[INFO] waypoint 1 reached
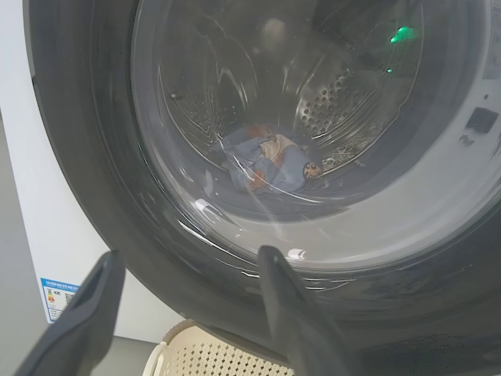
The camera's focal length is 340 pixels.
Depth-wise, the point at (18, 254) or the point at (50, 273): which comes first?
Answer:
The point at (50, 273).
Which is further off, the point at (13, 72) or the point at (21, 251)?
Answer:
The point at (21, 251).
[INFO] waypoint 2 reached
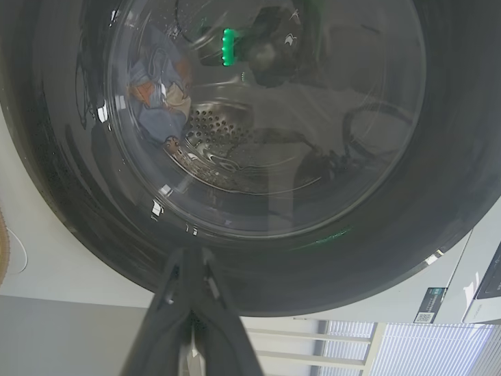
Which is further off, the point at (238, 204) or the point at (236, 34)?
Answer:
The point at (238, 204).
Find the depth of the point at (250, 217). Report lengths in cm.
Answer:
37.3 cm.
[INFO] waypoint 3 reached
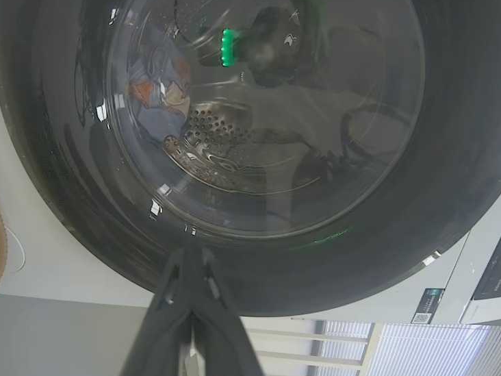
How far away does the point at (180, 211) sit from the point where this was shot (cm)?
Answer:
36.8 cm.
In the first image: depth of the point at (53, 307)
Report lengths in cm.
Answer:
46.5 cm.
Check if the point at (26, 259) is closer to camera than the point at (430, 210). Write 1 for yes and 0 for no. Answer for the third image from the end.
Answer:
0
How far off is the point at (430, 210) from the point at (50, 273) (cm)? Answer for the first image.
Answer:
48.7 cm.
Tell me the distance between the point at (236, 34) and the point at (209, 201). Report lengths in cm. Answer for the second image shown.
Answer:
17.2 cm.
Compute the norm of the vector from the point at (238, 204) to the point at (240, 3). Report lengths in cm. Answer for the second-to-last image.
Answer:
19.6 cm.
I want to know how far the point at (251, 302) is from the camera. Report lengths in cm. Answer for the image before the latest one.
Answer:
38.2 cm.
